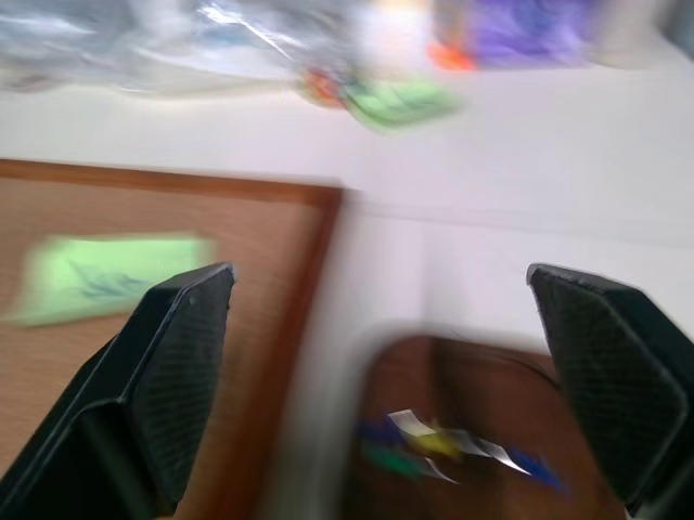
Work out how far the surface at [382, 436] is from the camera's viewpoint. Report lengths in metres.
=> 0.144
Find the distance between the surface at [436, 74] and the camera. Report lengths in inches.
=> 15.6
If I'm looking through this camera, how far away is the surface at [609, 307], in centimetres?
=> 7.1
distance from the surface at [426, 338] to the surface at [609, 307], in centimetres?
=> 10.3
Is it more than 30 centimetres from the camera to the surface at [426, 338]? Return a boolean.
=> false
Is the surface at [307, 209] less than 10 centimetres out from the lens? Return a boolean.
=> false
